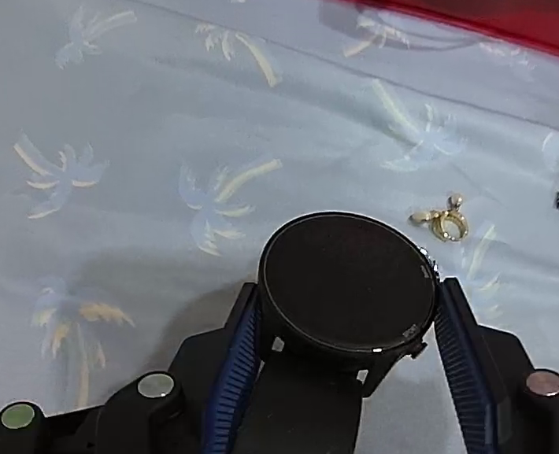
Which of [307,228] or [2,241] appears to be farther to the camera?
[2,241]

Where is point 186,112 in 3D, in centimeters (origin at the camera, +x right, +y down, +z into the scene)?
(-4.4, -5.2, 22.1)

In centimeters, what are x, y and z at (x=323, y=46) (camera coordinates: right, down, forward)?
(2.3, -10.0, 25.5)

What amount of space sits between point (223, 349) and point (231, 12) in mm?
230

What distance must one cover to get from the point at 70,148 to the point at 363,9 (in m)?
0.19

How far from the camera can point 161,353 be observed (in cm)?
16.8

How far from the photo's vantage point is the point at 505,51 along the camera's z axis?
10.44 inches

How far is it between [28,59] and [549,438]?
11.14 inches

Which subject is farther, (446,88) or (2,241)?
(446,88)

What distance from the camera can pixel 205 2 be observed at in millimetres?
269

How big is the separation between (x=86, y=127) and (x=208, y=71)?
6.6 cm

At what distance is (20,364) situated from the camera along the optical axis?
16.1cm

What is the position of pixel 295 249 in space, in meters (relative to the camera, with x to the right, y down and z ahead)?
(0.004, 0.005, 0.120)

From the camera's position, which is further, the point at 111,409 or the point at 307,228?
the point at 307,228

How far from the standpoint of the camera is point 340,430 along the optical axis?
9.0 centimetres

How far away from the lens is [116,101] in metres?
0.22

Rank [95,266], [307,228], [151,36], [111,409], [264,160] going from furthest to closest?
[151,36] → [264,160] → [95,266] → [307,228] → [111,409]

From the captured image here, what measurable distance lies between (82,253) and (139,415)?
5.02 inches

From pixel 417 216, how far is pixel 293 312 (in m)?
0.11

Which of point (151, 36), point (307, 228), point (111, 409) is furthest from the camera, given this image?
point (151, 36)

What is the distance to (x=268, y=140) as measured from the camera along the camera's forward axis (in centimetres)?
21.5

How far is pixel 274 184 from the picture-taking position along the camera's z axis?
205 mm

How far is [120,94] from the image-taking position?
0.23m
